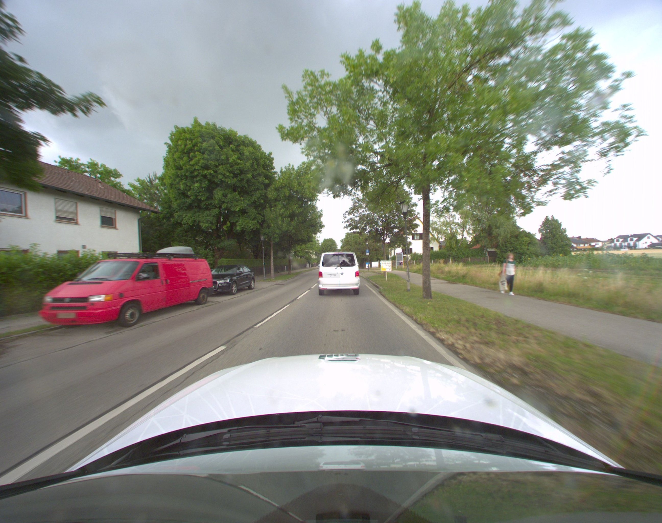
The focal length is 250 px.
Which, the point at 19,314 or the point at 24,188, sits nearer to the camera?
the point at 24,188

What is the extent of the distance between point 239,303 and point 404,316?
656 cm

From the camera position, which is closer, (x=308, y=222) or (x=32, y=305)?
(x=32, y=305)

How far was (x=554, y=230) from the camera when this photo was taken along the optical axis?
3751cm

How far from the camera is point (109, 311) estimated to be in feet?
20.2

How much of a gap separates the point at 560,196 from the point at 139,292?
1206 centimetres

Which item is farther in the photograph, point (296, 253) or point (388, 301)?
point (296, 253)

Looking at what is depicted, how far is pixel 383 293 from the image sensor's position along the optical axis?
36.5 feet

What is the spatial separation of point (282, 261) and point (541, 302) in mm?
36015

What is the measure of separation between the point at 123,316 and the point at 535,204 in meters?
12.7

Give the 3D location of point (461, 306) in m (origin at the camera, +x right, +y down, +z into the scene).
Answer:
(3.84, 1.38, 7.53)

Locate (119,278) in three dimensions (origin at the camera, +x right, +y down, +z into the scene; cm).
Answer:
(-589, 51, 677)

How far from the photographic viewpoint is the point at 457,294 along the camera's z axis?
10.7 meters

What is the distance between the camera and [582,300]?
7816mm

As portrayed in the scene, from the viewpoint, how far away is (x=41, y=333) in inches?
243

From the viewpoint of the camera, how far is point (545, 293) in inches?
368

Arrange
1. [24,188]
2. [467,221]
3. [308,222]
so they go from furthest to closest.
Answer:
[467,221]
[308,222]
[24,188]

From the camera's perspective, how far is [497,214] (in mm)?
8977

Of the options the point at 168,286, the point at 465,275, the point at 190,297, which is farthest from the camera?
the point at 465,275

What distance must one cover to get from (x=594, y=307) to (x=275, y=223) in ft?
62.3

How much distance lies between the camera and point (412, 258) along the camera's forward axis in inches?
1613

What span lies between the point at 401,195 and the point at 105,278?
27.7ft

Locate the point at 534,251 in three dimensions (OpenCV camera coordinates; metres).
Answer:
(28.76, -1.27, 35.72)
